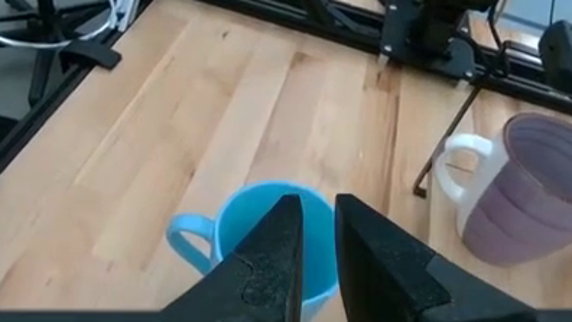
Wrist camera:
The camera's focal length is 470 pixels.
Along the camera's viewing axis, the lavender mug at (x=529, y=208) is 320mm out.
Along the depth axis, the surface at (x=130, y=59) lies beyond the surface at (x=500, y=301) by 453mm.
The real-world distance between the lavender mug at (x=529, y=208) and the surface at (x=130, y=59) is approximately 417mm.
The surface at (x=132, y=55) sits 521mm from the camera.
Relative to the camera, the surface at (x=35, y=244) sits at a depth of 360mm.
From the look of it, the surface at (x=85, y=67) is 495mm from the camera.
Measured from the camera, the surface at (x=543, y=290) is 375mm away.
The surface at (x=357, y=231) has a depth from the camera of 86mm.
